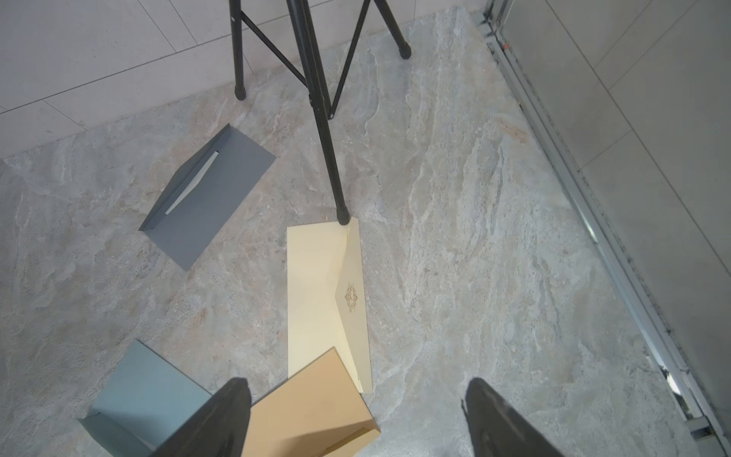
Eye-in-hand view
1. Need the left-right offset of the dark grey envelope at 184,230 wrt the fingertips. Roughly is fine.
left: 11 in
2. From the fingertips, how far forward (along the gripper axis) is the cream envelope at 326,294? Roughly is fine.
9 in
3. Is the cream envelope at 326,294 right of the gripper or left of it?
left
4. What is the forward (approach-axis) distance from the jaw tips to the dark grey envelope at 184,230? Roughly is fine.
13 in
